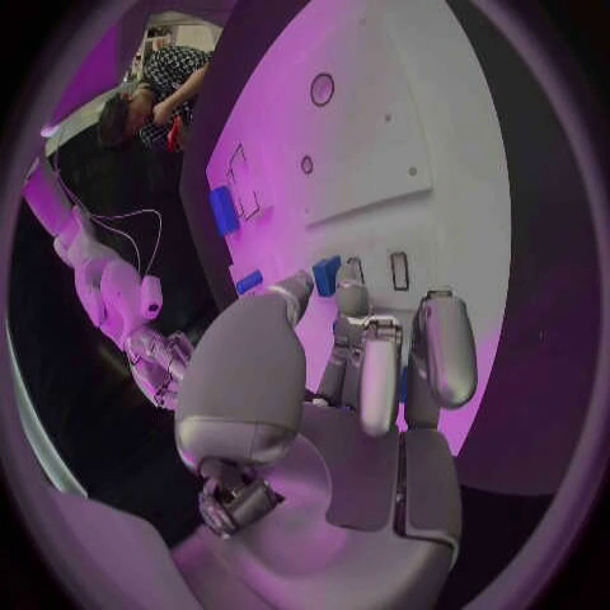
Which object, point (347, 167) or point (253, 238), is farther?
point (253, 238)

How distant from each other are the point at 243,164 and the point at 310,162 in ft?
0.296

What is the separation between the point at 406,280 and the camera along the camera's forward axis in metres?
0.107

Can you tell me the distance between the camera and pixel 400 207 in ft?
0.311

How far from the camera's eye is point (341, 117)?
0.292 feet

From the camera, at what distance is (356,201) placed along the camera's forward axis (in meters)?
0.109

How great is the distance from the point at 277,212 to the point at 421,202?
138 mm

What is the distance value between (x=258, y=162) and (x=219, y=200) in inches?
3.69

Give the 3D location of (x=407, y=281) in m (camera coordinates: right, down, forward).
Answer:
(0.071, -0.012, 0.107)

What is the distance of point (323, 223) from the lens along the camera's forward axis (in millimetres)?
141

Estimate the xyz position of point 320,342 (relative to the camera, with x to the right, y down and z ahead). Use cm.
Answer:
(1.8, 3.9, 21.1)

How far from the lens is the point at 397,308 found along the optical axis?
119 mm

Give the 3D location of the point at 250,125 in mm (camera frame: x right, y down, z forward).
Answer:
(-61, -158, 144)

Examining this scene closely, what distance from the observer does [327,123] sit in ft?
0.319

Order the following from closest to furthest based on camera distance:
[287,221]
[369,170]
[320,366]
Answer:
[369,170], [287,221], [320,366]

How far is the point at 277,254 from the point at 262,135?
110 millimetres

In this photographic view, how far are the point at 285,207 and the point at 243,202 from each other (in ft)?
0.202

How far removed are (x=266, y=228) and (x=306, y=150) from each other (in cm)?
9.8

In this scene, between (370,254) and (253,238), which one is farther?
(253,238)

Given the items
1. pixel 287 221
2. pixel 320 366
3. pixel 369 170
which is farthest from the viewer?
pixel 320 366

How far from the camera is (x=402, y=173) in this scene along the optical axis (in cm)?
8.2

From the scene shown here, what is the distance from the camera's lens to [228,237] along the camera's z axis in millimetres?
285

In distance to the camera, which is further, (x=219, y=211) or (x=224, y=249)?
(x=224, y=249)
